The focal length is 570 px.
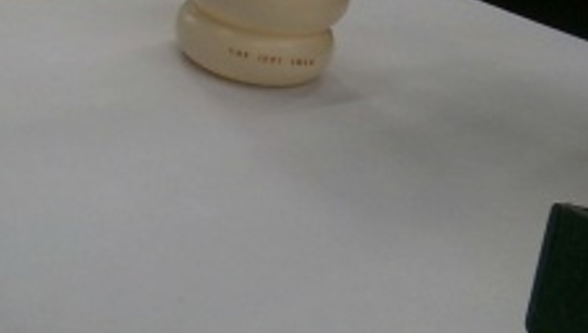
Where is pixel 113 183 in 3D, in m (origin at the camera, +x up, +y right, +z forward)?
(-0.007, -0.078, 0.235)

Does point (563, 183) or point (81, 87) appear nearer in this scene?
point (81, 87)

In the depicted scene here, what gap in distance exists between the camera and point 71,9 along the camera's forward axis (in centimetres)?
39.9

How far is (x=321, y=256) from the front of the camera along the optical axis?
23.0 centimetres

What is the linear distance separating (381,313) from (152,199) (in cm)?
10.2

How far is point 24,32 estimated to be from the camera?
0.346 metres

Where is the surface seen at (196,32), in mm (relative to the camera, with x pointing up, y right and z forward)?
(80, -60, 343)

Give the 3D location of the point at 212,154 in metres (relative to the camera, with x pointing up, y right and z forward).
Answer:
(0.006, -0.041, 0.275)

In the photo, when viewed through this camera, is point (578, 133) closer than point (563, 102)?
Yes

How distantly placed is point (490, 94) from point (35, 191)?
0.335m

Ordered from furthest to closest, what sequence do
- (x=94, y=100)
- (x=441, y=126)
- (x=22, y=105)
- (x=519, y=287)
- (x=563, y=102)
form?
(x=563, y=102), (x=441, y=126), (x=94, y=100), (x=22, y=105), (x=519, y=287)

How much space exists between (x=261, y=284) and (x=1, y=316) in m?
0.091

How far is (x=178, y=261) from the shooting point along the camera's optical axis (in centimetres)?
20.5

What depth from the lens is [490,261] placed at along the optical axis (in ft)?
0.845

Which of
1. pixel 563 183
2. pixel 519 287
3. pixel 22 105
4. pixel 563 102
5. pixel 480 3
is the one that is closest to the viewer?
pixel 519 287

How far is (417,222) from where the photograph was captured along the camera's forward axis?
27.0 cm

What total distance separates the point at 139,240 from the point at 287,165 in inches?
3.87

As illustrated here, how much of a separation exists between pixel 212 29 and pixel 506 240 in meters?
0.194

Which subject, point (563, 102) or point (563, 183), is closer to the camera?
point (563, 183)

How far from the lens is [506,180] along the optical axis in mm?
328

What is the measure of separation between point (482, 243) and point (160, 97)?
18.0 cm

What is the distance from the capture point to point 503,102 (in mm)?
432

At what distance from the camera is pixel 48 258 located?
18.7 cm
